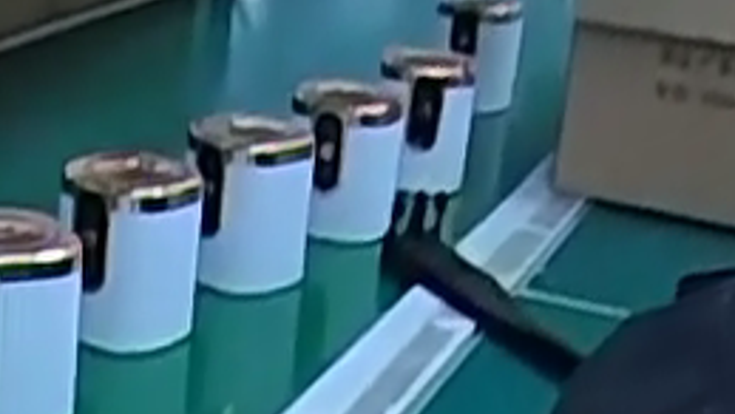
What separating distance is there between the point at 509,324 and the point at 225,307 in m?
0.133

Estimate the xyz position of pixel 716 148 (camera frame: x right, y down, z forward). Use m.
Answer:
(0.191, -0.032, 1.000)

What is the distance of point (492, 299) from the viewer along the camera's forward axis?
0.863 meters

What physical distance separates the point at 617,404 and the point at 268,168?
0.880ft

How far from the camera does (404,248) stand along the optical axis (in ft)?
2.873

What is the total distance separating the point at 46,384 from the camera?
2.126ft

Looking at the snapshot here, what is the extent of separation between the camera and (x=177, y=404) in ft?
2.511

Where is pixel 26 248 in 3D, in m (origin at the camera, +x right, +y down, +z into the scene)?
(-0.124, 0.015, 0.640)

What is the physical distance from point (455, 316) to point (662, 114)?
23.7 centimetres

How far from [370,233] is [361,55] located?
1.315m

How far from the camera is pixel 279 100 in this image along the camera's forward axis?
1.881 m

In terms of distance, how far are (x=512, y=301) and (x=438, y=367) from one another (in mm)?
127

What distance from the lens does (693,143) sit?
999 mm

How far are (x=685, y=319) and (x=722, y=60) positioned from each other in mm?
388

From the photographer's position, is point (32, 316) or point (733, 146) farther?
point (733, 146)

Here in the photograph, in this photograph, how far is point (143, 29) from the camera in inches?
57.94

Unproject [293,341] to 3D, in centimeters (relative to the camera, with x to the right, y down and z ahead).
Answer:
(-3.6, 6.5, 85.8)

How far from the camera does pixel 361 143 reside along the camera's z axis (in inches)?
35.73

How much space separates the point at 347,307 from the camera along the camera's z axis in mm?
911
